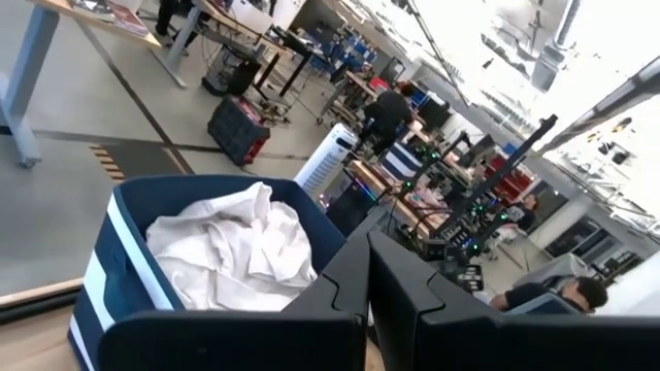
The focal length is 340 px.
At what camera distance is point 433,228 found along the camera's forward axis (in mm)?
2158

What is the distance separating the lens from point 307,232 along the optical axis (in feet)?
2.18

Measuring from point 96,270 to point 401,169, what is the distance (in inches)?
73.62

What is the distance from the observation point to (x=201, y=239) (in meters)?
0.47

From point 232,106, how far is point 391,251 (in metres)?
3.24

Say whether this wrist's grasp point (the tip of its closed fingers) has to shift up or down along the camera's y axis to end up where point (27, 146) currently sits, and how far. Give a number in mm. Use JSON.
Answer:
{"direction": "up", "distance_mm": 240}

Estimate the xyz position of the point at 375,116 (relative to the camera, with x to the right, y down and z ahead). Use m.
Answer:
(0.389, -0.641, 3.006)

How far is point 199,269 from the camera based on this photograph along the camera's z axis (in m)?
0.44

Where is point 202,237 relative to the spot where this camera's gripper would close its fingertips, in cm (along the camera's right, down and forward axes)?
(-19.5, 5.1, 36.5)

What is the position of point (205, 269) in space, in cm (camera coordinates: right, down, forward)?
(-16.8, 10.8, 44.2)

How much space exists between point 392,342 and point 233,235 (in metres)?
0.45

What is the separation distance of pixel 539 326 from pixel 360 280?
4.3 cm

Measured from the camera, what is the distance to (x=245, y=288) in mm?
443

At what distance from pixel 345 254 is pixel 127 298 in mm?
348

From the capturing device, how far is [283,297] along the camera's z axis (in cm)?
47.5

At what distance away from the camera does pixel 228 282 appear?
43.8 cm

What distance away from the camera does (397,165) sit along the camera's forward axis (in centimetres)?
210.8

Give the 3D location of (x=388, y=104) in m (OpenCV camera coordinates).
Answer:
(0.498, -0.748, 2.985)

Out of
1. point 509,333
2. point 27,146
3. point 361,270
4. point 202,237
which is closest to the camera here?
point 509,333

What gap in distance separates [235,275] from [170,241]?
9.7 centimetres

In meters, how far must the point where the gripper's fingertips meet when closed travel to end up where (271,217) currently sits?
0.47

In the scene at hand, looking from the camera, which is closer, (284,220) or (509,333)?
(509,333)

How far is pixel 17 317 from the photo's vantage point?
423 mm

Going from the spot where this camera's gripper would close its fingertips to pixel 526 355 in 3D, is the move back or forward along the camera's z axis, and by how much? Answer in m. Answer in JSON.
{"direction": "back", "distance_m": 0.074}

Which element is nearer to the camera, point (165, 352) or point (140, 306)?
point (165, 352)

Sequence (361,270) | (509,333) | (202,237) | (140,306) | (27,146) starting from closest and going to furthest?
1. (509,333)
2. (361,270)
3. (140,306)
4. (202,237)
5. (27,146)
